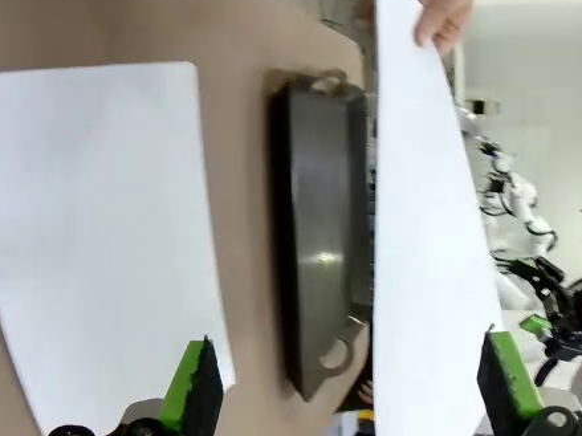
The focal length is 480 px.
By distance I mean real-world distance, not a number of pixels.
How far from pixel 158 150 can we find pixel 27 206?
0.123 metres

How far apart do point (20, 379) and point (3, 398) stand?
1.6 centimetres

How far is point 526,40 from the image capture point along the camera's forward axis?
4.028 metres

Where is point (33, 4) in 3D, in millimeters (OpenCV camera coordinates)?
(-150, -119, 229)

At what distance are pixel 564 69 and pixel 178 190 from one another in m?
4.809

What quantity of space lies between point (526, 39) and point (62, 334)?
474.4 cm

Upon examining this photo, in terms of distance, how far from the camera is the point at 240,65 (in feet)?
1.455

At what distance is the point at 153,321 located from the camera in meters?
0.343

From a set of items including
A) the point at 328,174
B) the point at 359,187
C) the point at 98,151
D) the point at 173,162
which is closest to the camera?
the point at 98,151

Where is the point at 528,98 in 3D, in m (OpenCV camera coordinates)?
(2.350, -1.187, 4.266)

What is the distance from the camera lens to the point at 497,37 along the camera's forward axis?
4.017m

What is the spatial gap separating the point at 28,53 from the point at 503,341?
0.877 feet

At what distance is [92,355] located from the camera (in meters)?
0.286

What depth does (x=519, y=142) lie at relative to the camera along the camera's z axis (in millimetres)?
4426

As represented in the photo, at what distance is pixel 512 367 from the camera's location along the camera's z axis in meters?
0.117

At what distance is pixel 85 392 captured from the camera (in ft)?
0.912

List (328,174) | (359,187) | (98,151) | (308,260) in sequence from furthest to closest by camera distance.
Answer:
(359,187) > (328,174) > (308,260) > (98,151)

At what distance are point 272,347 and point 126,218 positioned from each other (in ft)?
0.887

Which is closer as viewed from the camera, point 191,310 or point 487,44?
point 191,310

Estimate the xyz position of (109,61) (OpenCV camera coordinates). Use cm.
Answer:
(-12.2, -10.2, 29.1)

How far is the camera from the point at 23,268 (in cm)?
23.8

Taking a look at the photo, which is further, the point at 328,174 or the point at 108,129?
the point at 328,174

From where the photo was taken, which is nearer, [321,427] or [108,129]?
[108,129]
